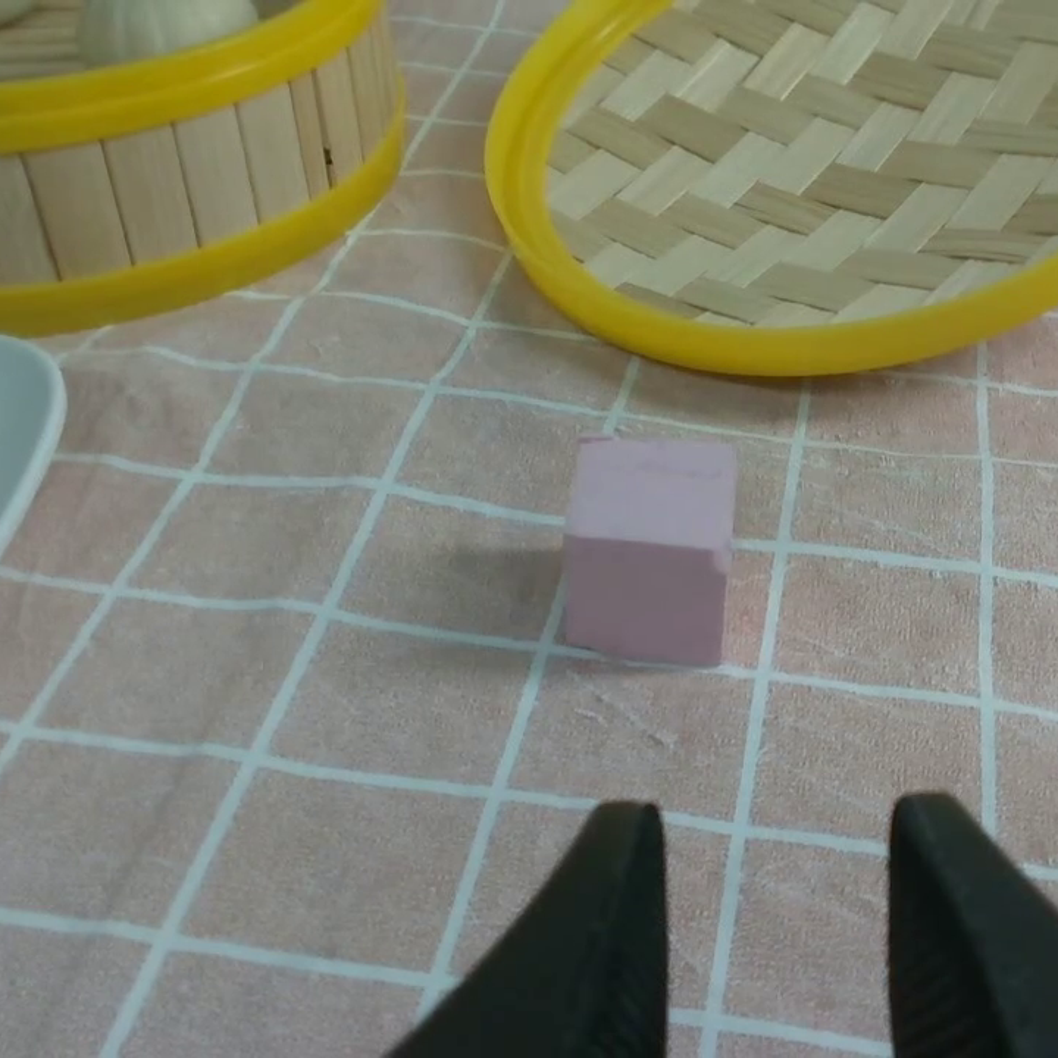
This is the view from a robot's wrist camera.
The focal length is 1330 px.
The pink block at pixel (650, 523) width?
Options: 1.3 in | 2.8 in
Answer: 1.3 in
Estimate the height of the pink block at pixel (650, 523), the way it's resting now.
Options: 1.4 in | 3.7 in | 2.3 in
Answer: 1.4 in
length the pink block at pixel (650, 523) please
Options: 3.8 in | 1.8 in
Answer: 1.8 in
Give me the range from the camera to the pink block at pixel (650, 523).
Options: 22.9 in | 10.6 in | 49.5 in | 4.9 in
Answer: 10.6 in
